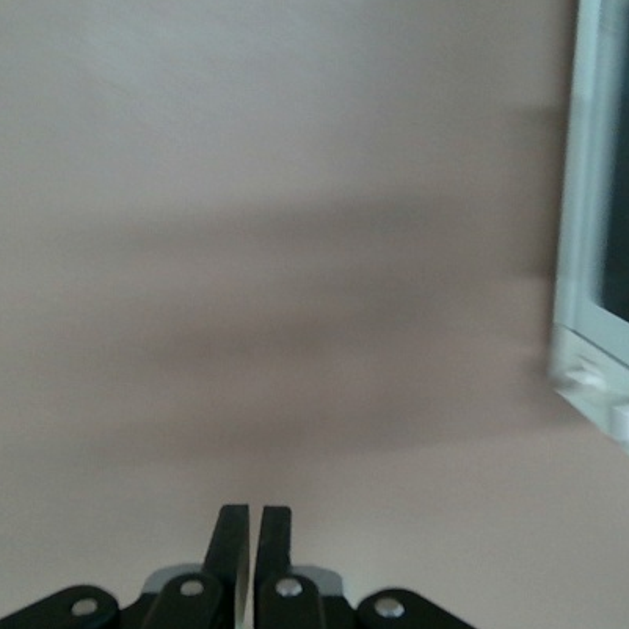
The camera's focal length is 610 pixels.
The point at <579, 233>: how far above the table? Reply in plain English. Its height is 37 mm.
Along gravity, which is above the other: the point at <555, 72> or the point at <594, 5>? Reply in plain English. It's the point at <594, 5>.
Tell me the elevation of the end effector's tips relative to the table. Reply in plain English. The drop is 373 mm.
